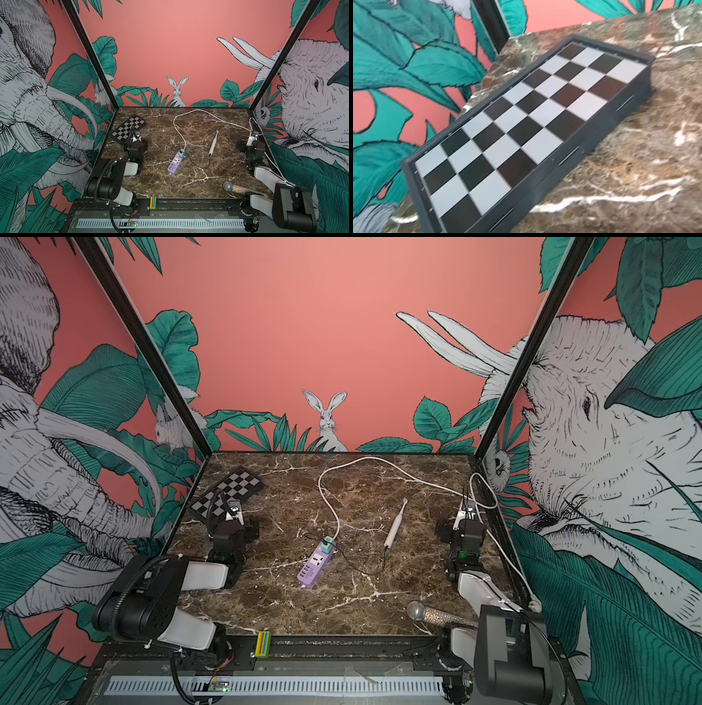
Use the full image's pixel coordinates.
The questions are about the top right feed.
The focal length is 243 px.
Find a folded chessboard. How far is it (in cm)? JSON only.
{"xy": [530, 136], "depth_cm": 22.3}
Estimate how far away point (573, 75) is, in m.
0.264
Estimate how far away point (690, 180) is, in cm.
18.8
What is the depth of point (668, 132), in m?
0.223
